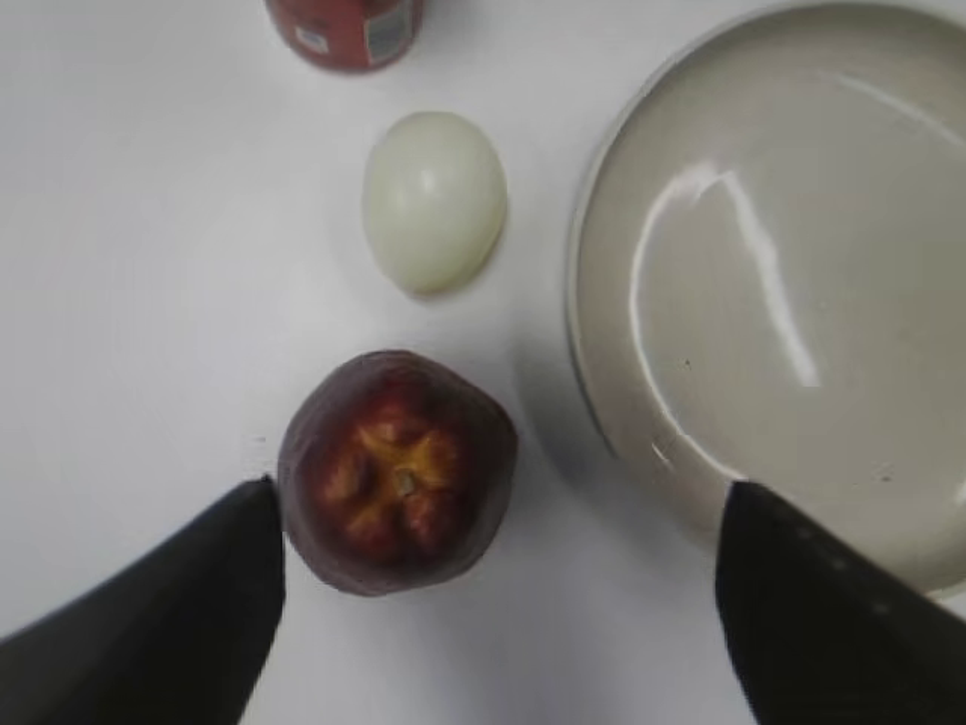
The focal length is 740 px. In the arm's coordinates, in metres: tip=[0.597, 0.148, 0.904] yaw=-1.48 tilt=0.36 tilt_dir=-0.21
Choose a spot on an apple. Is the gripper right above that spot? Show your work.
Apple: pixel (397, 473)
Where the gripper would land: (473, 480)
Error right in the image ≈ -0.018 m
Error up in the image ≈ 0.003 m
Image right, in the arm's axes = (cos(yaw), sin(yaw)) = (cos(-1.48), sin(-1.48)) = (0.091, -0.996)
Image up, in the arm's axes = (-sin(yaw), cos(yaw)) = (0.996, 0.091)
Move = error right * image right + error up * image up = -0.018 * (0.091, -0.996) + 0.003 * (0.996, 0.091) = (0.001, 0.018) m
New position = tip + move = (0.597, 0.148) + (0.001, 0.018) = (0.598, 0.166) m
Length of the move = sqrt(0.001^2 + 0.018^2) = 0.018 m
Lined up (within 0.02 m)? 0.018 < 0.02, so yes
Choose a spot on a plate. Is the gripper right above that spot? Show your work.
Plate: pixel (785, 289)
Where the gripper would land: (473, 480)
Error right in the image ≈ 0.109 m
Error up in the image ≈ 0.048 m
Image right, in the arm's axes = (cos(yaw), sin(yaw)) = (cos(-1.48), sin(-1.48)) = (0.091, -0.996)
Image up, in the arm's axes = (-sin(yaw), cos(yaw)) = (0.996, 0.091)
Move = error right * image right + error up * image up = 0.109 * (0.091, -0.996) + 0.048 * (0.996, 0.091) = (0.058, -0.104) m
New position = tip + move = (0.597, 0.148) + (0.058, -0.104) = (0.655, 0.044) m
Length of the move = sqrt(0.058^2 + (-0.104)^2) = 0.119 m
Lined up (within 0.02 m)? 0.119 >= 0.02, so no
